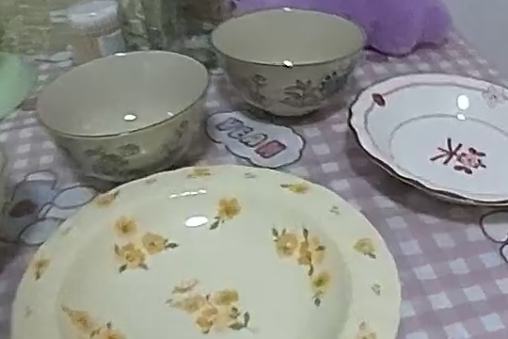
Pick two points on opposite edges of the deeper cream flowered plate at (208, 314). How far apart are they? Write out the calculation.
Actual span ≈ 20.0 cm
Edges: (14, 314), (399, 314)
Apparent span = 399 - 14 = 385 px
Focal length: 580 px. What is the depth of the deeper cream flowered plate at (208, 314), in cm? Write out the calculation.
Distance = focal length * actual span / apparent span = 580 * 20.0 / 385 = 30.1 cm
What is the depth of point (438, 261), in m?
0.346
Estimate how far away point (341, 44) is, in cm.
46.2
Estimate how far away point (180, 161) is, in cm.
44.0
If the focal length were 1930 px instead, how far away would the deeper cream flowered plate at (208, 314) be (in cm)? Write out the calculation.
Distance = focal length * actual span / apparent span = 1930 * 20.0 / 385 = 100.3 cm
